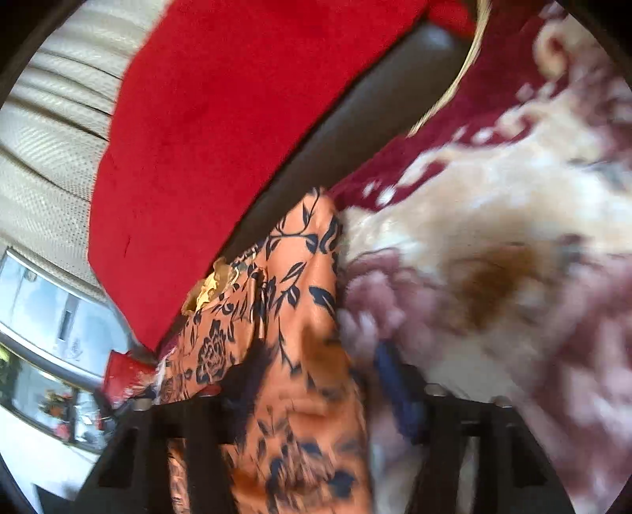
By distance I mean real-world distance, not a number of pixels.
<question>Please determine how far apart point <408, 305> and point <309, 218> are. Reply in plain English.</question>
<answer>Point <408, 305> and point <309, 218> sit about 129 mm from each other.</answer>
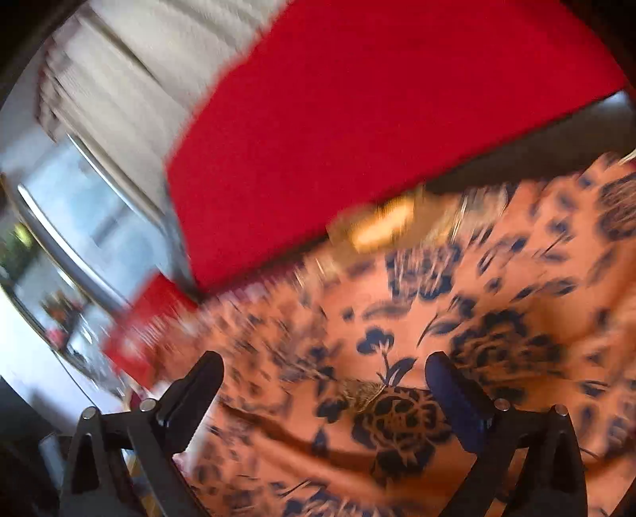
<question>Please determine how far apart point <193, 400> and point <173, 301> are. Reply in plain English.</question>
<answer>Point <193, 400> and point <173, 301> sit about 681 mm from each other.</answer>
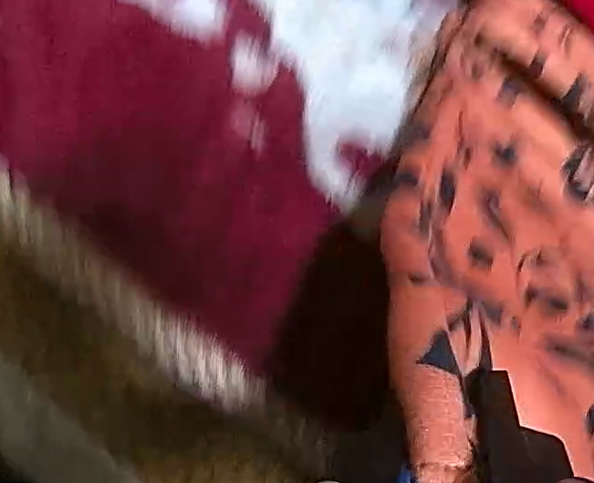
<question>Please determine how far apart point <62, 46> and point <524, 32> are. Reply in plain English.</question>
<answer>Point <62, 46> and point <524, 32> sit about 255 mm from each other.</answer>
